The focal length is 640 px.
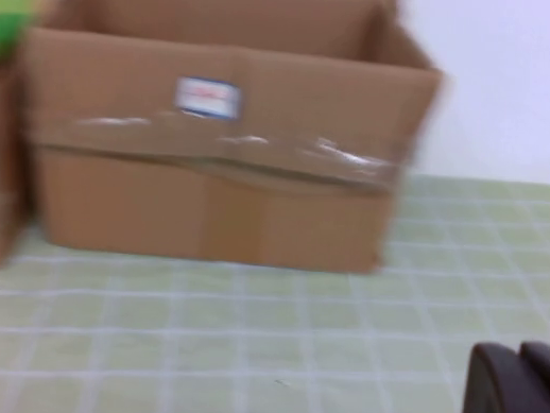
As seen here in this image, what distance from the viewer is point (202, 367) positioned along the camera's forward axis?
0.443m

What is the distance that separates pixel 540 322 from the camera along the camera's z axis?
52.4 cm

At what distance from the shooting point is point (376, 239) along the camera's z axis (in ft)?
1.727

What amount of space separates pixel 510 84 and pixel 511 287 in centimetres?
22.4

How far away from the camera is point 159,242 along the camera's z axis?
1.752 ft

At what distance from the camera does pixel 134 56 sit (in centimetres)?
43.4

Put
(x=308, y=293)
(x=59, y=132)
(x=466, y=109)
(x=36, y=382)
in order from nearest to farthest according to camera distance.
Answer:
(x=36, y=382) < (x=59, y=132) < (x=308, y=293) < (x=466, y=109)

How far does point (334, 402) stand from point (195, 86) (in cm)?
23.4

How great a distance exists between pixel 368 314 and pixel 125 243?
0.682 ft

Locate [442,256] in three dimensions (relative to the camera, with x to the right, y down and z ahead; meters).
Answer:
(0.152, 0.045, 0.589)

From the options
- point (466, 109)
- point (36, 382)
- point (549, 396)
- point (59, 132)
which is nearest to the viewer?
point (549, 396)

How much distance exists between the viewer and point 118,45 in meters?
0.429

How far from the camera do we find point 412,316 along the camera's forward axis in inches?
20.21

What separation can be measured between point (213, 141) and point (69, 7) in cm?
15.9

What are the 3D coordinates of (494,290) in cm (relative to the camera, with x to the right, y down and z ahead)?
(18.6, 7.1, 55.4)

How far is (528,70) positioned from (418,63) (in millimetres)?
229

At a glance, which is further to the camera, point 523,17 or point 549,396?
point 523,17

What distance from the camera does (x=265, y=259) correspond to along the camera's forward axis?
1.778 feet

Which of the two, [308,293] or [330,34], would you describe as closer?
[308,293]

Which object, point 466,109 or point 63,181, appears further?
point 466,109

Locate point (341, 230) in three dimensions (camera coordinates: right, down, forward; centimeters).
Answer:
(5.4, 2.0, 52.2)

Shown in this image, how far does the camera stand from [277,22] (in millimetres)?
606

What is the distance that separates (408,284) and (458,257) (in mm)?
70
